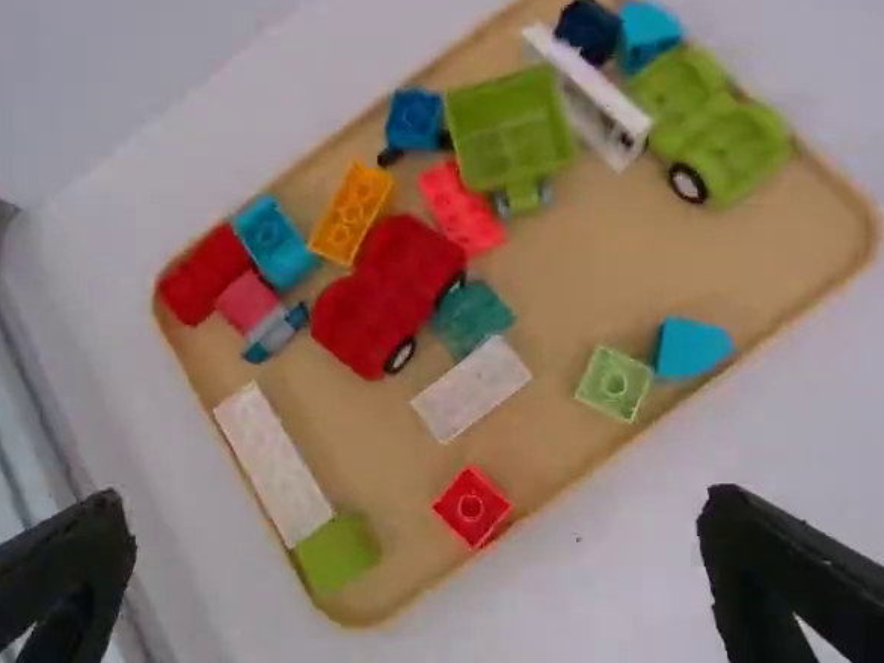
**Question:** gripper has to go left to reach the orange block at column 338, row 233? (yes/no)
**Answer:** Yes

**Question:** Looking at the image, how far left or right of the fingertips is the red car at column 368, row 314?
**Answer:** Close to 27 millimeters to the left.

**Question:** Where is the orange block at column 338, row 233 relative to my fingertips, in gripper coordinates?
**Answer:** It's 48 millimeters to the left, 48 millimeters down and 280 millimeters forward.

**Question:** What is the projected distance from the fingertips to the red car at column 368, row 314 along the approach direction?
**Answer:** Roughly 240 millimeters ahead of the tips.

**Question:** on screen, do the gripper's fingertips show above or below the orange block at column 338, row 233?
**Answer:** In the picture, the gripper's fingertips are below the orange block at column 338, row 233.

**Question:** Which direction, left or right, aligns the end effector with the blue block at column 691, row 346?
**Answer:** The blue block at column 691, row 346? right.

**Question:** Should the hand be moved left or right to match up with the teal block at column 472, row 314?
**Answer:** Easy: right.

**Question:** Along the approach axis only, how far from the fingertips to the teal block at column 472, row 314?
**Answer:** Approx. 236 millimeters.

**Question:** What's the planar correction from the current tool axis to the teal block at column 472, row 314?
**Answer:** In the end effector's frame, pointing the fingers straight at the teal block at column 472, row 314 calls for a shift of 34 millimeters to the right and 83 millimeters down.

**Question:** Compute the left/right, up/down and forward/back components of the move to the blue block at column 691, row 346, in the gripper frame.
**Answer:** The TCP reaches the blue block at column 691, row 346 after a tool-frame translation of 142 millimeters to the right, 78 millimeters down and 191 millimeters forward.

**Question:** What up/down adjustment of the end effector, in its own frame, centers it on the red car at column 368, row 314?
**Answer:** The TCP, moving up or down in the gripper's frame to center on the red car at column 368, row 314, needs to go 85 millimeters down.

